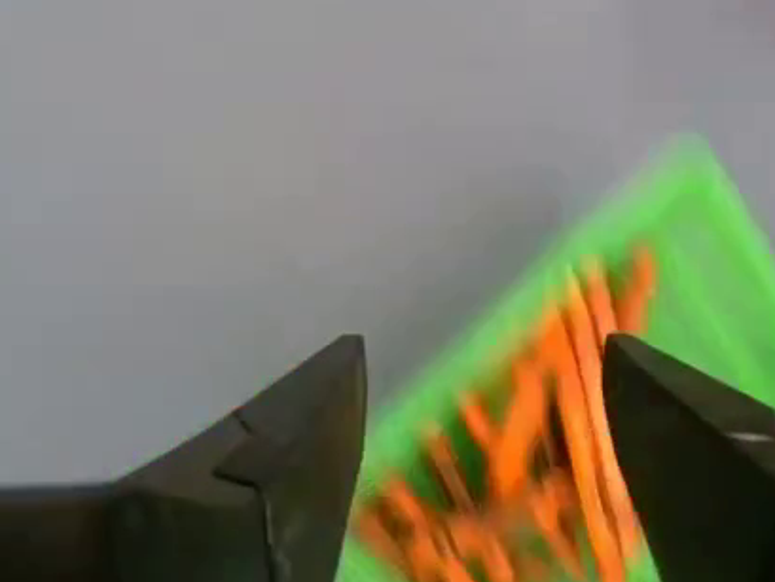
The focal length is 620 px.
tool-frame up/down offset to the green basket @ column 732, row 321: down: 0.035m
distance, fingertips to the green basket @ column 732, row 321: 0.128m
